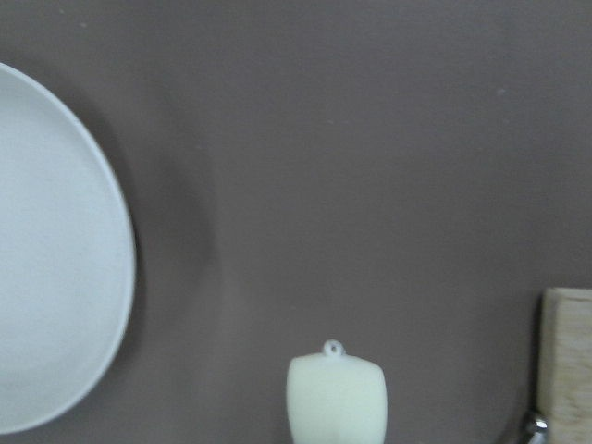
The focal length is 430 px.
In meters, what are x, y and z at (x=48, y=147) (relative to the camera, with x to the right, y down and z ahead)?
(-0.139, -0.041, 0.238)

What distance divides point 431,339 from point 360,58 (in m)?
0.146

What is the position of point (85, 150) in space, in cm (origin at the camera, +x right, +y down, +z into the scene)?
(-11.4, -3.8, 23.0)

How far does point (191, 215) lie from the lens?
9.12 inches

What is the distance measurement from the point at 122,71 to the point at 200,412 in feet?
0.633

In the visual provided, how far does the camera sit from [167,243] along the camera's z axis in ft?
0.771

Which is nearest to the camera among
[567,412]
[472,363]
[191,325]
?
[567,412]

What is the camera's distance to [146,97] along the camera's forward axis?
22.9 centimetres

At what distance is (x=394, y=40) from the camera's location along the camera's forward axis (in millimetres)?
208

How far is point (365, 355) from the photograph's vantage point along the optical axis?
0.225 metres

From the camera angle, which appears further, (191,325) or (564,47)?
(191,325)

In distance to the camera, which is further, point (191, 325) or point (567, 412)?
point (191, 325)

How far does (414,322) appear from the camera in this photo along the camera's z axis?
22.0 cm

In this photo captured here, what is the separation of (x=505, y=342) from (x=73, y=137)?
0.248 meters

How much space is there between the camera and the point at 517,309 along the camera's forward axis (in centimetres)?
21.1

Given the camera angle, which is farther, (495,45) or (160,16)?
(160,16)

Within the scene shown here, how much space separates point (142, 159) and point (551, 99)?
0.208 m

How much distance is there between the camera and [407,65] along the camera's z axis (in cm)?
20.9

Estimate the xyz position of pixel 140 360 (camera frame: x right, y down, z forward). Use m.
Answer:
(-0.090, 0.080, 0.244)

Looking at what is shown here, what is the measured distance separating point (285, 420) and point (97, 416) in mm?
113

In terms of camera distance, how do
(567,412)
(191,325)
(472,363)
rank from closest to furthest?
1. (567,412)
2. (472,363)
3. (191,325)

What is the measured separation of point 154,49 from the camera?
22.6 cm
